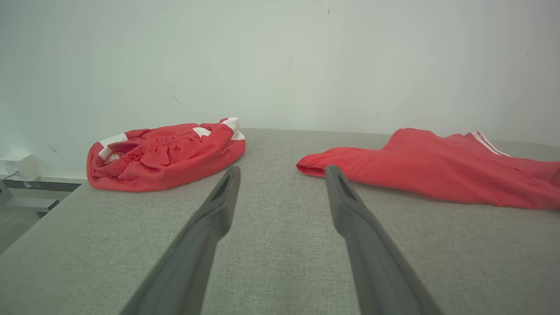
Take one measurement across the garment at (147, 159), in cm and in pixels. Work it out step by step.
Real size ≈ 24.3 cm
Endpoints: (87, 167), (245, 147)
Size in the image = √((245 − 87)² + (167 − 147)²) = 159 px
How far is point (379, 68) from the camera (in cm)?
55.9
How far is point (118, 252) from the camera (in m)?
0.205
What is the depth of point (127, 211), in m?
0.249
